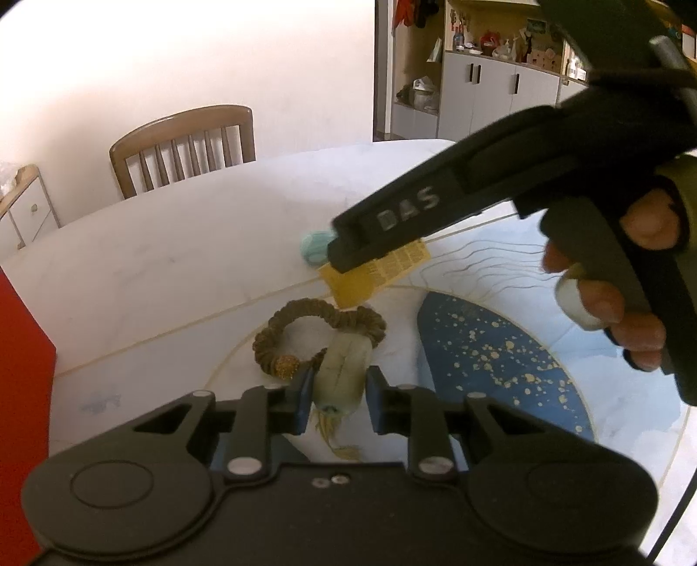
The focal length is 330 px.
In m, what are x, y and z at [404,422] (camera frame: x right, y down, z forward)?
(0.019, 0.040, 0.097)

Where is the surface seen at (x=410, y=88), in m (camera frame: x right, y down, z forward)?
(0.567, -1.777, 2.345)

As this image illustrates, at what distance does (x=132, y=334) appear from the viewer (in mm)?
209

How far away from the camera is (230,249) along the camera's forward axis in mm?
284

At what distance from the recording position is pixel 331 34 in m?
0.873

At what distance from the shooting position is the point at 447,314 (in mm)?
223

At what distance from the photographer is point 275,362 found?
0.598 ft

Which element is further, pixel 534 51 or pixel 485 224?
pixel 534 51

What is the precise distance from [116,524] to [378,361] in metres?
0.171

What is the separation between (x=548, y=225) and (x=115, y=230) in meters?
0.422

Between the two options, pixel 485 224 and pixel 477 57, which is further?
pixel 477 57

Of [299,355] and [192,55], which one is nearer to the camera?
[299,355]

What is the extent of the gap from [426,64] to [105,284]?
110.55 inches

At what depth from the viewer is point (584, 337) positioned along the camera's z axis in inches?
7.89

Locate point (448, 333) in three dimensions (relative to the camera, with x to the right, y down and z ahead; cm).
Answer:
(7.0, 2.5, 21.1)

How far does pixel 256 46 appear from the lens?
79.4 centimetres

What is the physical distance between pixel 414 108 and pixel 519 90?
1049 mm

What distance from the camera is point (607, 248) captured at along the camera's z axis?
0.293ft

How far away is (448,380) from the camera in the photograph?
183 mm

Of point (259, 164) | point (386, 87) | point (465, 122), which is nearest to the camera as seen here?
point (259, 164)

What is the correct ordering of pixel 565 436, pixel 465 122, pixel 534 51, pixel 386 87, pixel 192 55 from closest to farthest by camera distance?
pixel 565 436
pixel 192 55
pixel 534 51
pixel 465 122
pixel 386 87

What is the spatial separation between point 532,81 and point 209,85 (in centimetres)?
177.3

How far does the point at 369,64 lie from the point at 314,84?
9.57 inches
